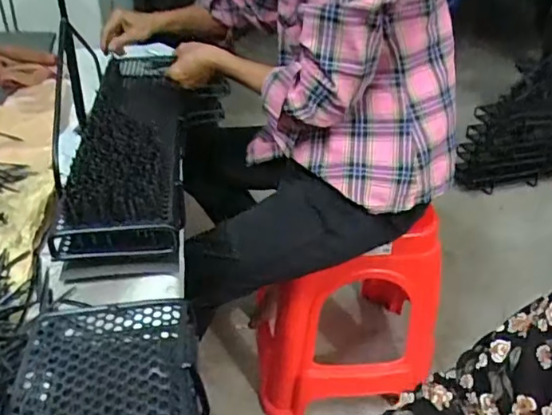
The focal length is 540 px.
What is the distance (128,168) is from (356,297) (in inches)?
38.20

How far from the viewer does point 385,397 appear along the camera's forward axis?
121.2 centimetres

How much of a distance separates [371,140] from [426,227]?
9.15 inches

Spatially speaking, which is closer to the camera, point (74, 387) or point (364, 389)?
point (74, 387)

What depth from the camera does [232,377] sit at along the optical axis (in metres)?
1.311

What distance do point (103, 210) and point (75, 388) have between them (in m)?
0.251

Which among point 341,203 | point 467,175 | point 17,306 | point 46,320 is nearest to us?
point 46,320

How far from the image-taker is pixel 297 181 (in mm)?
906

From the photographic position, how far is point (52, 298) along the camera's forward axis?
0.652 metres

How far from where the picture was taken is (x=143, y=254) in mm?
680

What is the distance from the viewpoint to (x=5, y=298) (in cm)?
62.8

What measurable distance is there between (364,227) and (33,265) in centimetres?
50.1

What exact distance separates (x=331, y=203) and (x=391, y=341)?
66.9 cm

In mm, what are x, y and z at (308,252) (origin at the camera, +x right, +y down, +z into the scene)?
(54, 75, 899)

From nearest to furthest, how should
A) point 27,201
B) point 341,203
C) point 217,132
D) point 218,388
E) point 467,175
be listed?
point 27,201
point 341,203
point 217,132
point 218,388
point 467,175

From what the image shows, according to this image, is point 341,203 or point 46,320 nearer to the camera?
point 46,320

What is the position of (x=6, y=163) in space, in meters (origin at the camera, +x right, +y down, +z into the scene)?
(-0.459, -0.075, 0.919)

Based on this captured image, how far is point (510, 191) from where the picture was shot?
2.304 meters

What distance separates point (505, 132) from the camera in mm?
2221

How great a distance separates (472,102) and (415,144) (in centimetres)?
145.0

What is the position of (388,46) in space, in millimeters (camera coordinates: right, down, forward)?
(180, -259, 869)

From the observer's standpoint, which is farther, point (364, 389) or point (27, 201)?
point (364, 389)

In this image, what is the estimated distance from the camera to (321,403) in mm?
1191
